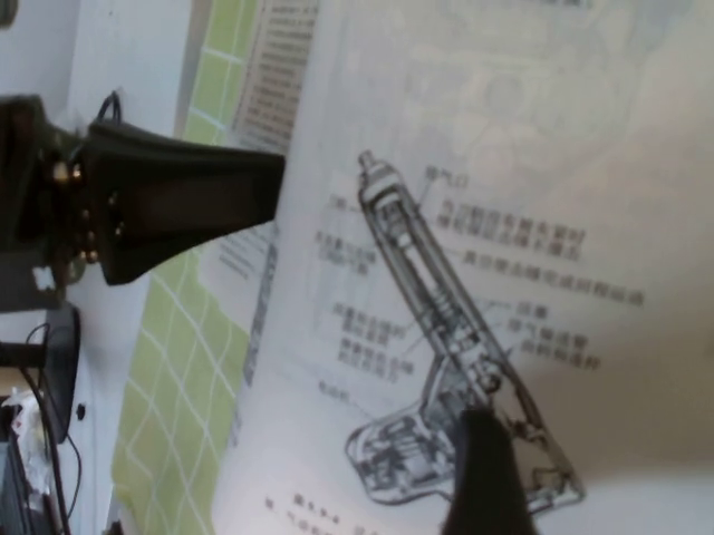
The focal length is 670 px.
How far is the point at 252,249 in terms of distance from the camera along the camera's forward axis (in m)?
0.29

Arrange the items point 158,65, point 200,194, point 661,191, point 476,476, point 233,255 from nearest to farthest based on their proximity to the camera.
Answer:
1. point 476,476
2. point 661,191
3. point 200,194
4. point 233,255
5. point 158,65

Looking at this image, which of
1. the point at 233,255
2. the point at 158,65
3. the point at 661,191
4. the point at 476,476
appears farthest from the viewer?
the point at 158,65

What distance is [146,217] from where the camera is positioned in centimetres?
22.7

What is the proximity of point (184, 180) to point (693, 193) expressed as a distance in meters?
0.16

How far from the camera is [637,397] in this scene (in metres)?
0.13

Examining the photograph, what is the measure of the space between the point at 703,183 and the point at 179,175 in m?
0.16

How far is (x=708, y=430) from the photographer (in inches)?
4.60

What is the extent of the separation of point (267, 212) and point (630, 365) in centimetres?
14.1

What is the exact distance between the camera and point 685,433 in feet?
0.39

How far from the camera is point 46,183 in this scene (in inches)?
8.83

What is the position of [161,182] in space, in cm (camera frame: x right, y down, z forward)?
(-6.2, -3.1, 22.3)

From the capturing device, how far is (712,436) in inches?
4.58

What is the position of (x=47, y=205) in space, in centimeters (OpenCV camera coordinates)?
(-10.0, -2.4, 22.5)

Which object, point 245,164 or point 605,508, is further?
point 245,164

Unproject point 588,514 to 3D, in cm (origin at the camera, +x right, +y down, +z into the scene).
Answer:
(4.8, 4.7, 13.5)

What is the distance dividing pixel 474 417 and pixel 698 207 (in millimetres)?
55

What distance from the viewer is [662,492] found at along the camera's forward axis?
0.12 m

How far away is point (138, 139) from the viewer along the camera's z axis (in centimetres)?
23.2

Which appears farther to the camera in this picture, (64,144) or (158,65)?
(158,65)

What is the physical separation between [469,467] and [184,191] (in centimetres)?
15.9

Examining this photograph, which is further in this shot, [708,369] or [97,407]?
[97,407]
